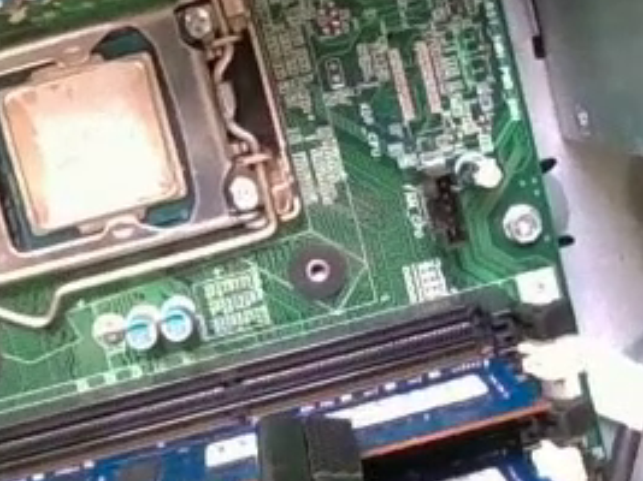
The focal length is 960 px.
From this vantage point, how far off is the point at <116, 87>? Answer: 0.184 m
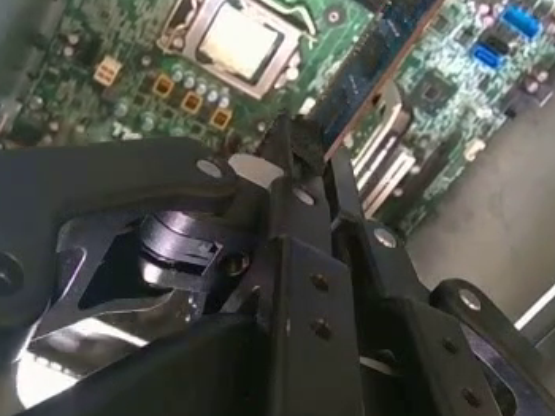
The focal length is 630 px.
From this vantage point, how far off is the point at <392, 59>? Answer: 0.141 m
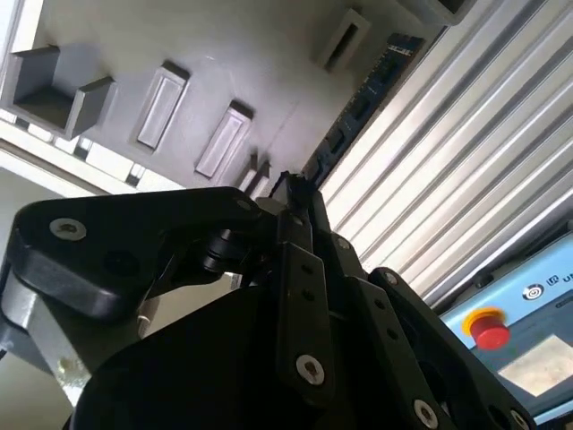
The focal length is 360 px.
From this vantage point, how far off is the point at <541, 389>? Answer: 0.376 m
